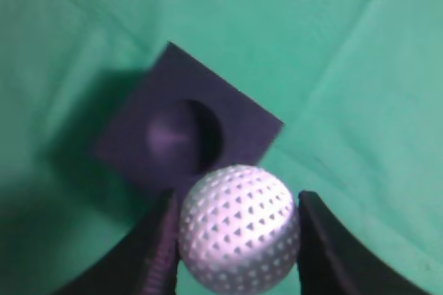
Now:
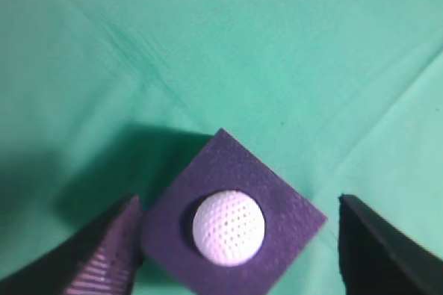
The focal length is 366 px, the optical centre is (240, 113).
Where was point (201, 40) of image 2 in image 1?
out of view
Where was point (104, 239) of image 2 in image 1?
on the gripper
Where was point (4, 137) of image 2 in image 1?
out of view
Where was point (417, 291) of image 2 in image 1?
on the gripper
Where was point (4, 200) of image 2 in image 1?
out of view
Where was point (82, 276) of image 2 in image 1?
on the gripper
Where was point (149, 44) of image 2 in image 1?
out of view
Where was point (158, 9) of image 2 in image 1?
out of view
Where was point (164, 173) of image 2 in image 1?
hidden
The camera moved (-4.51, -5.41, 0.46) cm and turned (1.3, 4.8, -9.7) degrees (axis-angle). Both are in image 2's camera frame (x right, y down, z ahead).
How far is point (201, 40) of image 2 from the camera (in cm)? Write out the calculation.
Same point in image 1: out of view, so can't triangulate
Depth by eye ~ 30.6 cm
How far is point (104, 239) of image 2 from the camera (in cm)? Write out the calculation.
Same point in image 1: it moves with the camera, so can't triangulate
Depth by eye ~ 8.6 cm
